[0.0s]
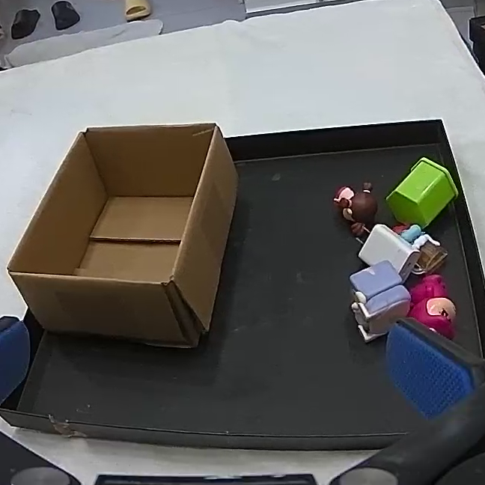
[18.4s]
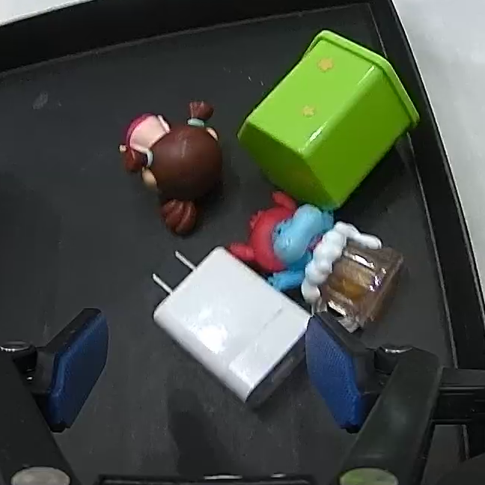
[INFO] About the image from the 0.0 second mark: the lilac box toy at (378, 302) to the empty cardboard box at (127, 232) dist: 0.274 m.
